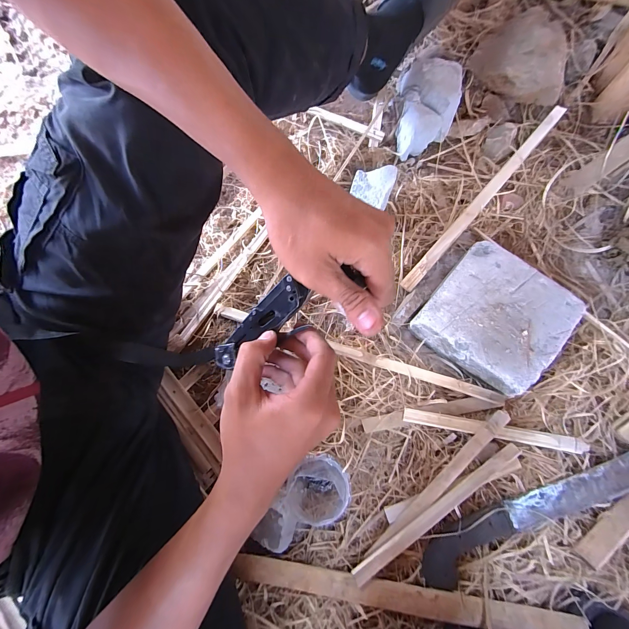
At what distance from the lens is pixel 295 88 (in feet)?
1.218

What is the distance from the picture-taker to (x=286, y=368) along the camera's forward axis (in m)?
0.276

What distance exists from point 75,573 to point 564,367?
717 mm

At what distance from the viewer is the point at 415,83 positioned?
2.027 ft

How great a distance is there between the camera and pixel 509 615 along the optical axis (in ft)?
1.231

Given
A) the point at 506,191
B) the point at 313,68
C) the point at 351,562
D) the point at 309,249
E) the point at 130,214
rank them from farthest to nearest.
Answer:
the point at 506,191
the point at 351,562
the point at 313,68
the point at 130,214
the point at 309,249

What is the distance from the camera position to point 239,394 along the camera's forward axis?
22.1 centimetres

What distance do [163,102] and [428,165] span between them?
1.957ft

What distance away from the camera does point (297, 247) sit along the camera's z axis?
0.653 ft

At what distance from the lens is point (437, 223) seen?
601 millimetres

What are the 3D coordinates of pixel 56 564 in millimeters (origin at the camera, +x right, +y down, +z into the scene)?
(-263, 254, 299)

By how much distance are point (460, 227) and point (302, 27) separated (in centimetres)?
42.6

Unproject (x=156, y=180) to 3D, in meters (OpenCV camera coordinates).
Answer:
(-0.152, -0.129, 0.282)

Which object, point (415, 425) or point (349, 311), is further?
point (415, 425)

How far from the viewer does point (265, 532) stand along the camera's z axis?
0.435m

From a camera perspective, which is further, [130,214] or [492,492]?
[492,492]

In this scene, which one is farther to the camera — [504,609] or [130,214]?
[504,609]

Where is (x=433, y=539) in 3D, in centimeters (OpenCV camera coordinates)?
(17.1, 32.3, 42.1)

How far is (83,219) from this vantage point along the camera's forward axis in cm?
28.2

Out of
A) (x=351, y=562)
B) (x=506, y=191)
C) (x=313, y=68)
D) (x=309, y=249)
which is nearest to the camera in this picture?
(x=309, y=249)

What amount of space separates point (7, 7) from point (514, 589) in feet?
5.684

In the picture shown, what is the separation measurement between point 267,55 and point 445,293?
0.401 metres

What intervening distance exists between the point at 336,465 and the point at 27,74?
121.6 cm
